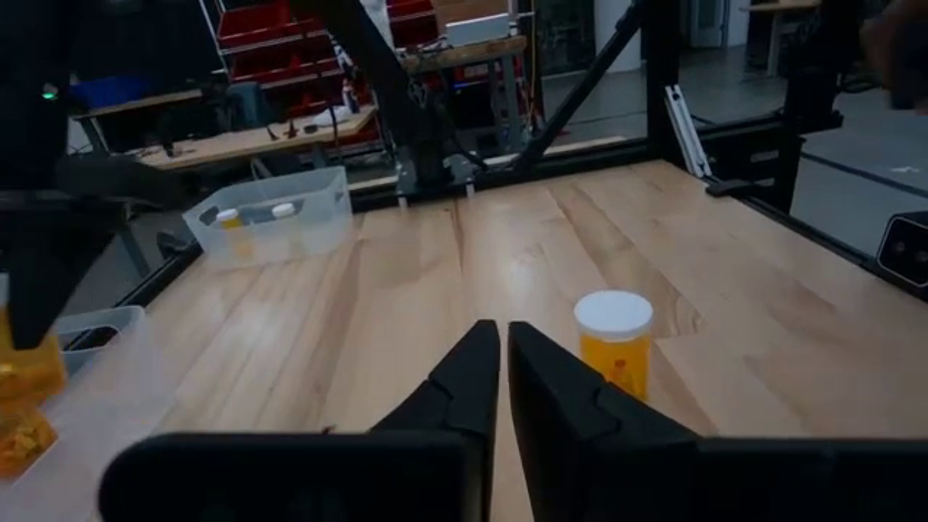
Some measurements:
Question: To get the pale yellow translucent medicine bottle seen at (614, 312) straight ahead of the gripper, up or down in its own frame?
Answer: down

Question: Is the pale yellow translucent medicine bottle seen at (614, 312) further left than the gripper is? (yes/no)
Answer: no

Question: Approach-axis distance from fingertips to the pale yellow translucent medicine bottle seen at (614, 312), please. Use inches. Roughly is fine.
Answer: 6 inches

